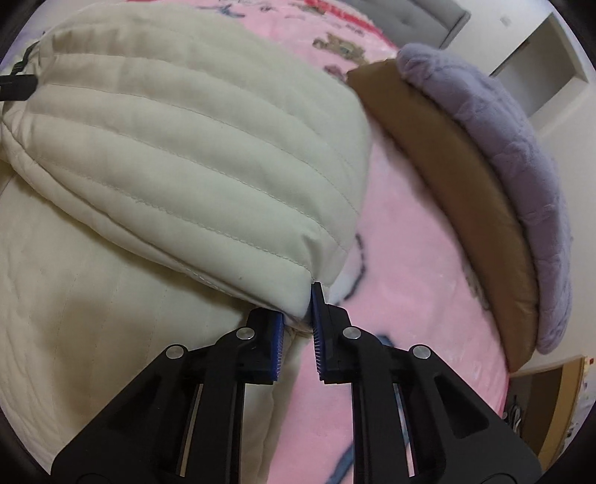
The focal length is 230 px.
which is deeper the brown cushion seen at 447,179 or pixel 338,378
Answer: The brown cushion seen at 447,179
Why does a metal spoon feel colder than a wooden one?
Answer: Metal conducts heat away from your hand faster than wood does.
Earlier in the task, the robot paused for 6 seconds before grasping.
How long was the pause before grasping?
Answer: 6 seconds
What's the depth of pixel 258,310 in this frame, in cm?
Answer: 9.3 cm
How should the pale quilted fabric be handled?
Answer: Pinch it firmly by an edge and move it slowly so it doesn't snag or slip.
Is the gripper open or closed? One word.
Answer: Closed
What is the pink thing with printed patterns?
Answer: It looks like a soft blanket or bed cover.
